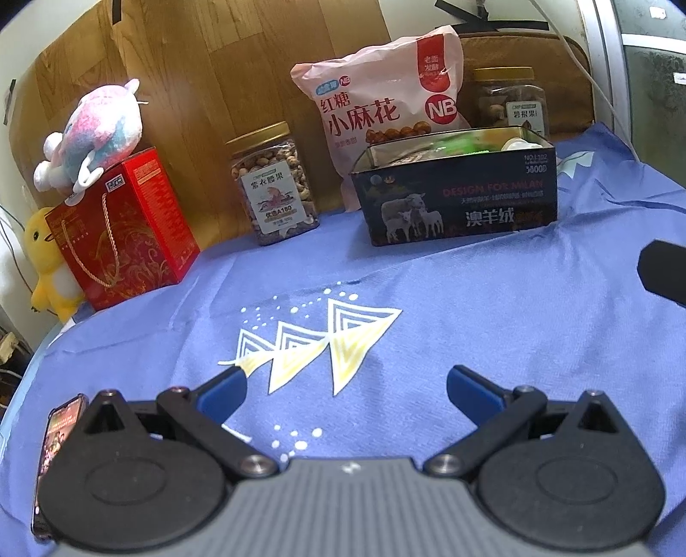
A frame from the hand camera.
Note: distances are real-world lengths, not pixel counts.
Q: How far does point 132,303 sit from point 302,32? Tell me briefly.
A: I'd say 46.3 centimetres.
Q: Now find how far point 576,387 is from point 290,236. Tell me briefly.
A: About 38.3 centimetres apart.
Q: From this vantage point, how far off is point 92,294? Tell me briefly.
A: Approximately 40.4 centimetres.
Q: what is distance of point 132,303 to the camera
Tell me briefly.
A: Depth: 38.0 centimetres.
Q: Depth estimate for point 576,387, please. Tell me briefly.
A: Roughly 14.3 centimetres.
